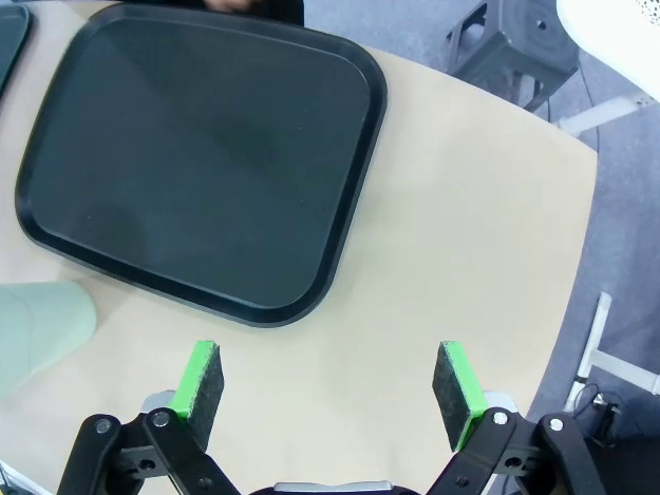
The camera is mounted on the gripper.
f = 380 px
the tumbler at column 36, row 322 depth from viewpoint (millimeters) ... 220
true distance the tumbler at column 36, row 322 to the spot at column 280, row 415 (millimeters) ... 227
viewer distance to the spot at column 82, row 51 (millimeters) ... 313
